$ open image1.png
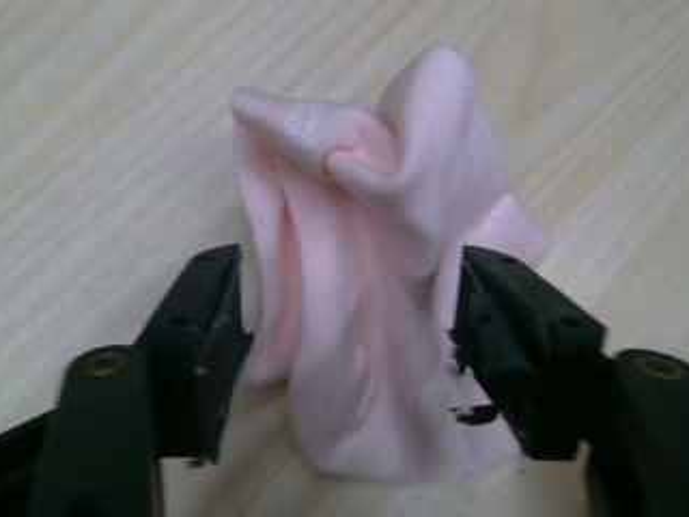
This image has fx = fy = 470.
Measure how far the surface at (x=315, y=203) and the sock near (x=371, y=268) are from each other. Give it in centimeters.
1.8 cm
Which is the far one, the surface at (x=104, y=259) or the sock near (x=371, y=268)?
The surface at (x=104, y=259)
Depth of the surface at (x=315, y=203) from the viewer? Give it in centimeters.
9.7 cm
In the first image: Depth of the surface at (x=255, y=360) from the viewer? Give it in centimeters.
9.6 cm
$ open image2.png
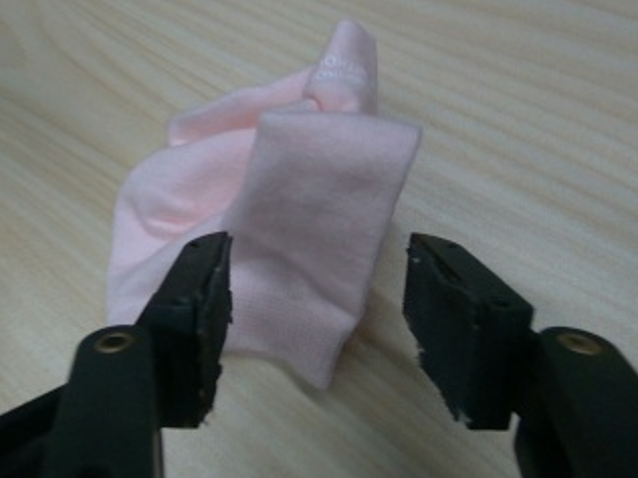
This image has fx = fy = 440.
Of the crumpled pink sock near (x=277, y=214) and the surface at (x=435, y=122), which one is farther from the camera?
The surface at (x=435, y=122)
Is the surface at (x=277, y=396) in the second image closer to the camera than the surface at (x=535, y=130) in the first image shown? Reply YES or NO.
YES
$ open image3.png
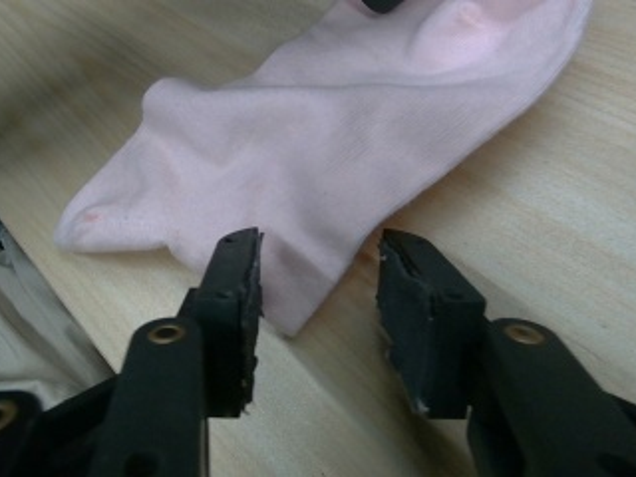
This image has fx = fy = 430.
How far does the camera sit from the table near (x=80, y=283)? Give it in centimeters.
13.9 cm
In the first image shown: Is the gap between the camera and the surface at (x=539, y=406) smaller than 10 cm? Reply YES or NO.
YES
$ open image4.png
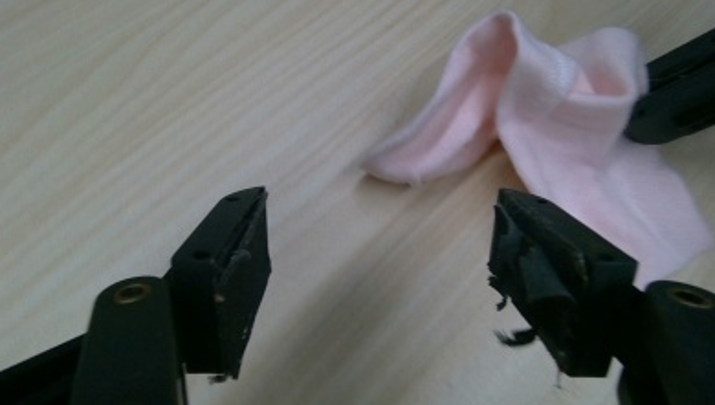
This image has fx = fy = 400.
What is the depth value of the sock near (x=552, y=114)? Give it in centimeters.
14.1 cm
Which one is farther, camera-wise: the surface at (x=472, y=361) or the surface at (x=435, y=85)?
The surface at (x=435, y=85)
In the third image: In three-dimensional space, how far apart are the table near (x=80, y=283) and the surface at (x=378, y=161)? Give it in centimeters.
10.5 cm
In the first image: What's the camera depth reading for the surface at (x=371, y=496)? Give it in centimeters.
12.3 cm
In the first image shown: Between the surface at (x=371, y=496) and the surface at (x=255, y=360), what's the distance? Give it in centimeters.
5.5 cm
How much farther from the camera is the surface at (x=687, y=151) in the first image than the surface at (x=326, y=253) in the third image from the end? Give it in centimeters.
5.7 cm
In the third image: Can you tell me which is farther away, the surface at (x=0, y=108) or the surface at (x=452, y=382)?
The surface at (x=0, y=108)
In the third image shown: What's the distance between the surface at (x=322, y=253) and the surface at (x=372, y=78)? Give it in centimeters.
6.2 cm
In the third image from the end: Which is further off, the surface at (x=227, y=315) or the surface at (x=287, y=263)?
The surface at (x=287, y=263)
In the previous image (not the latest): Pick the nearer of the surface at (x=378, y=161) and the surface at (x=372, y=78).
The surface at (x=378, y=161)
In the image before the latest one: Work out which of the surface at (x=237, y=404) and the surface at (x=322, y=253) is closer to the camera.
The surface at (x=237, y=404)
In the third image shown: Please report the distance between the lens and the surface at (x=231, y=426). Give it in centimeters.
11.4 cm
